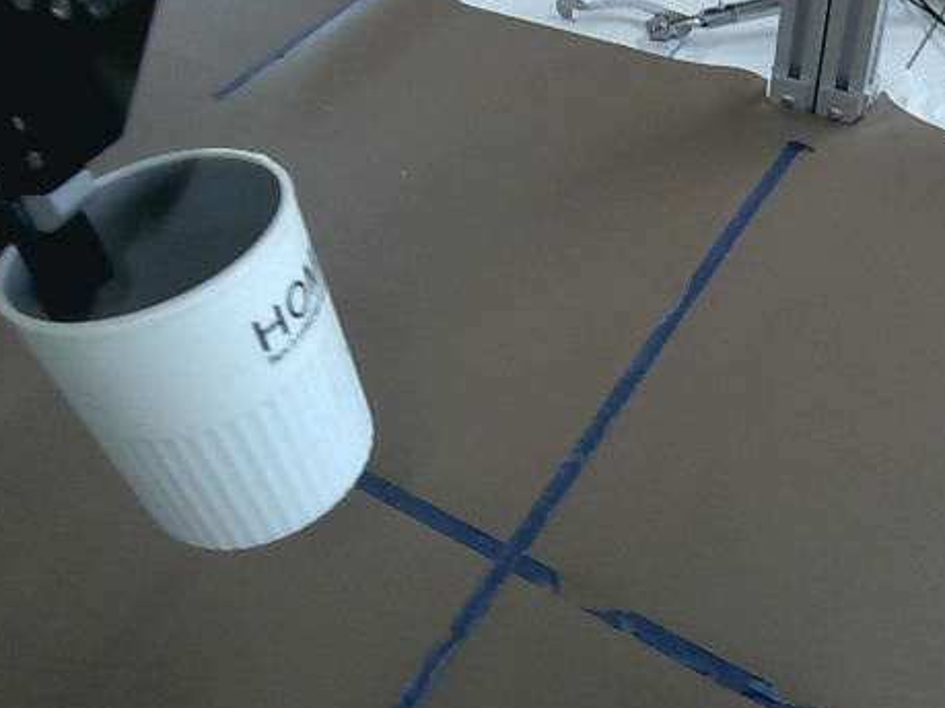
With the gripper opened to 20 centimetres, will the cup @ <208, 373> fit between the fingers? Yep.
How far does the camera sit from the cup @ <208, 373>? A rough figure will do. 27 centimetres.
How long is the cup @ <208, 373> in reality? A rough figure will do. 13 centimetres.
